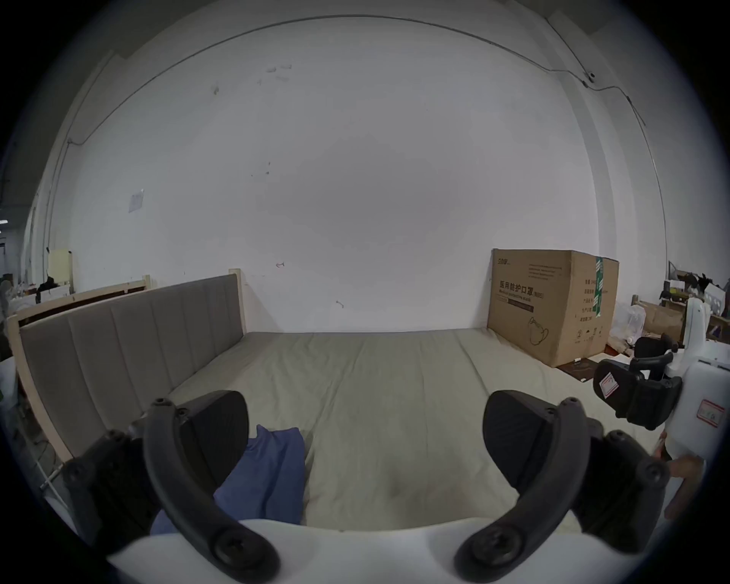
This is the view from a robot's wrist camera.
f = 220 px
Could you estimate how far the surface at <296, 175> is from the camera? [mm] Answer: Approx. 1048 millimeters.
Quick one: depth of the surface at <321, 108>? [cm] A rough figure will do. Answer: Approx. 98 centimeters.
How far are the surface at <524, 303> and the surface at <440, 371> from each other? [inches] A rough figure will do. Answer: Approx. 23 inches.
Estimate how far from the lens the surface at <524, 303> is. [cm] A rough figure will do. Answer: Approx. 89 centimeters.
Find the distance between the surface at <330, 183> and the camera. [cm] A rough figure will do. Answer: Approx. 106 centimeters.
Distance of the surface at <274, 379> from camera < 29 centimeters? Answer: No.
